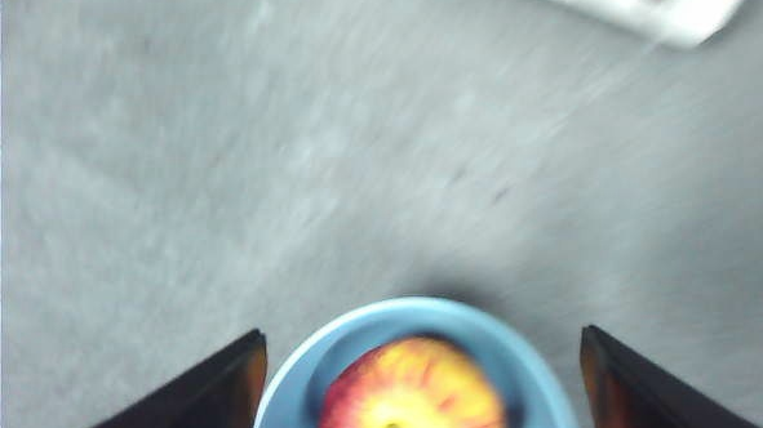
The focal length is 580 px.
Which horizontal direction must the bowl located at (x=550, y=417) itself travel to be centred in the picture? left
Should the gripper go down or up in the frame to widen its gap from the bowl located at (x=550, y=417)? up
